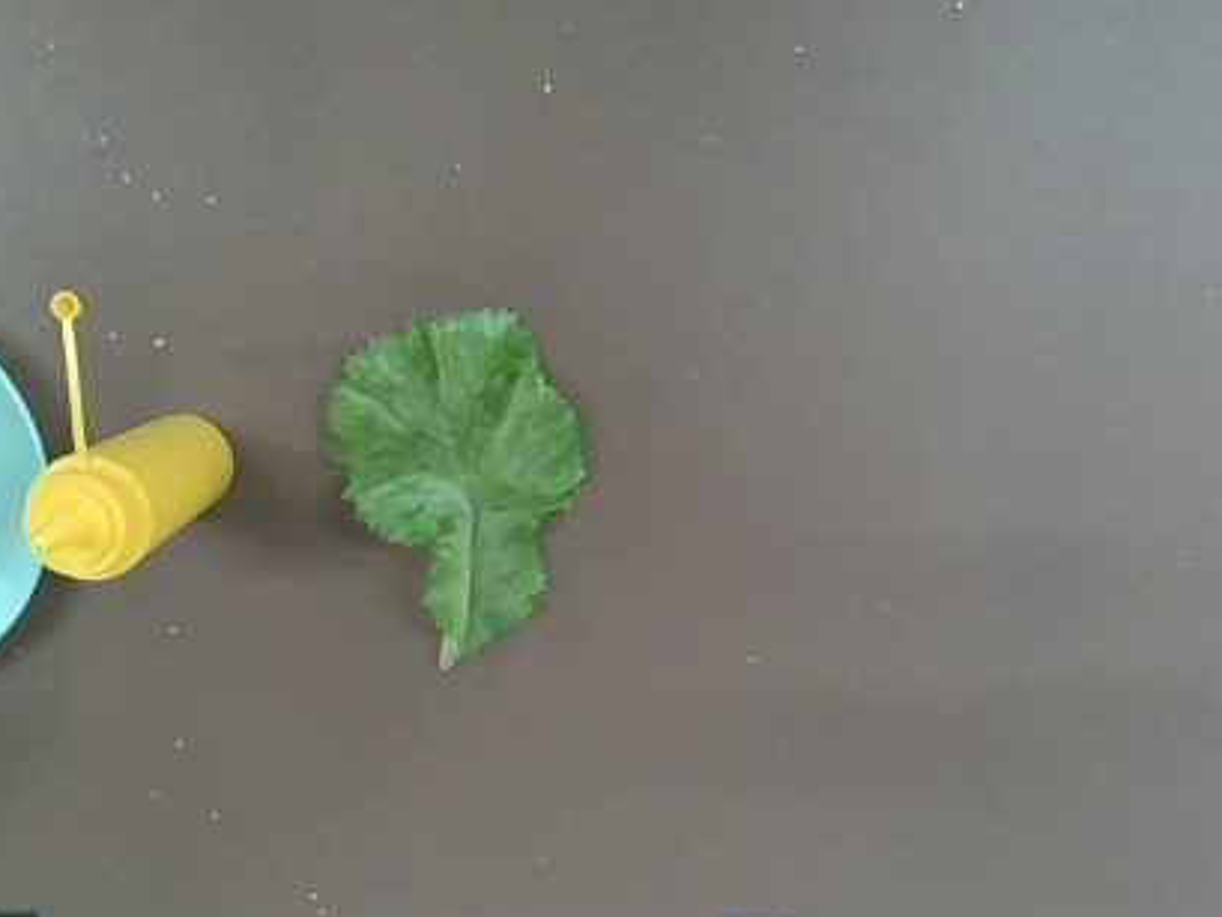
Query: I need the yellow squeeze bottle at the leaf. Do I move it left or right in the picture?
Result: right
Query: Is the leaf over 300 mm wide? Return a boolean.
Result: False
